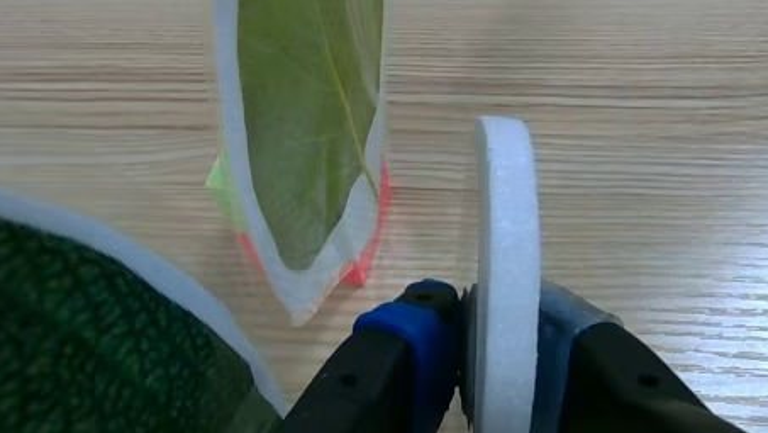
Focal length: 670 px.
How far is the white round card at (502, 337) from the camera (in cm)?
12.2
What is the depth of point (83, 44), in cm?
24.3
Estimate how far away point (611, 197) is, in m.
0.190
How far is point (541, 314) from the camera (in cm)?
13.9
